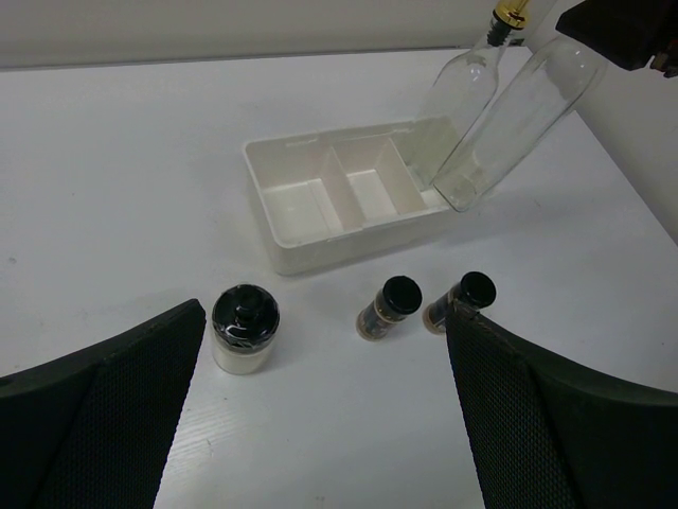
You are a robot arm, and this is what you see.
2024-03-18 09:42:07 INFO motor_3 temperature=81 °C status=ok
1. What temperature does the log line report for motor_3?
81 °C
2. How far does the camera sit from pixel 43,341? Use centimetres. Leave out the unit.
40.7
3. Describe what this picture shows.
A robot's-eye view of a white table with a white divided container holding clear glass bottles, and three black-topped containers in front of it, framed by dark gripper fingers.
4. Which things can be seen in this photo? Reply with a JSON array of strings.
["white divided container", "two clear glass bottles", "two small jars with black caps", "wider container with a shiny black top", "white table", "black gripper fingers"]
5. From where this photo was taken, how far away is the worktop @ 128,159? Use centimetres. Leave out the unit.
52.2
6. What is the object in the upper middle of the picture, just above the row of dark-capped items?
It is a white plastic container divided into compartments.
